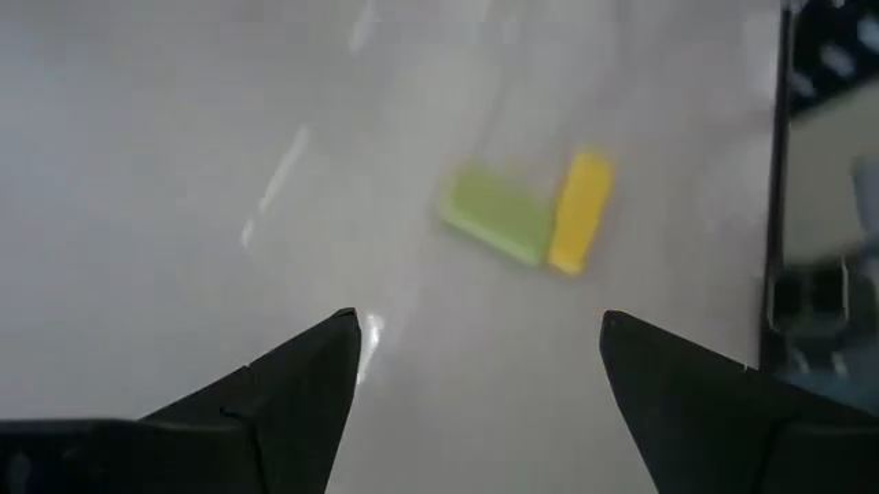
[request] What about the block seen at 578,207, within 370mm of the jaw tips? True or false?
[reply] true
